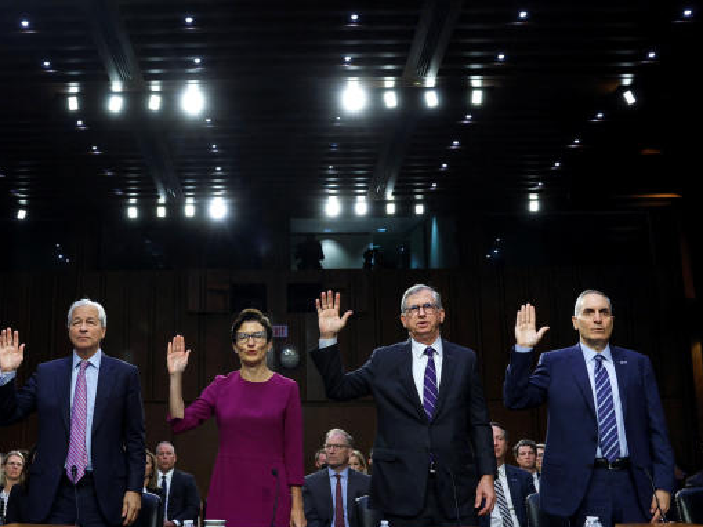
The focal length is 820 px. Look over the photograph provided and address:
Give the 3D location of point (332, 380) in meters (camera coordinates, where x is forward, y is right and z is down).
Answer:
(3.13, -0.08, 0.44)

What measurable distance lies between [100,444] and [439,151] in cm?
763

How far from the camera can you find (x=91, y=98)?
8394 millimetres

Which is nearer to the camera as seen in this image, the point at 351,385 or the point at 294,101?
the point at 351,385

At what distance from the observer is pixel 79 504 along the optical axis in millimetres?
3008

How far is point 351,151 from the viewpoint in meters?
10.2

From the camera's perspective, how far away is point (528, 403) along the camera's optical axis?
132 inches

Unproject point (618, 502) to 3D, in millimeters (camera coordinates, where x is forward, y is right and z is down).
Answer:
(2937, 911, 826)

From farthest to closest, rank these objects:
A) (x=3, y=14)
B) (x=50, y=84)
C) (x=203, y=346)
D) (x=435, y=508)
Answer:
(x=203, y=346), (x=50, y=84), (x=3, y=14), (x=435, y=508)

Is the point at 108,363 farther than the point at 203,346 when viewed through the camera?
No

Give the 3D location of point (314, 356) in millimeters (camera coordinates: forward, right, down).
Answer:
(3137, -146, 355)

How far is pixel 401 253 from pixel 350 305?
1.30 m

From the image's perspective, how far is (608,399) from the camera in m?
3.12

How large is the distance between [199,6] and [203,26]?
13.6 inches

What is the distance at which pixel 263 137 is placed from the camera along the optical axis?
9686 millimetres

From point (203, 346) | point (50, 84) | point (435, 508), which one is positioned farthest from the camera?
point (203, 346)

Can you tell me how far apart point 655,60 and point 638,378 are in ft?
19.0

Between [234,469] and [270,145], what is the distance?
23.4 ft

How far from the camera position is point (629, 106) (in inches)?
347

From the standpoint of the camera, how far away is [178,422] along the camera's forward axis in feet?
10.8

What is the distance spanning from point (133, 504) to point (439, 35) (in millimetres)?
5631

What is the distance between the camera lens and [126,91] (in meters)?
8.39

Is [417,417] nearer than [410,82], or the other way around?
[417,417]
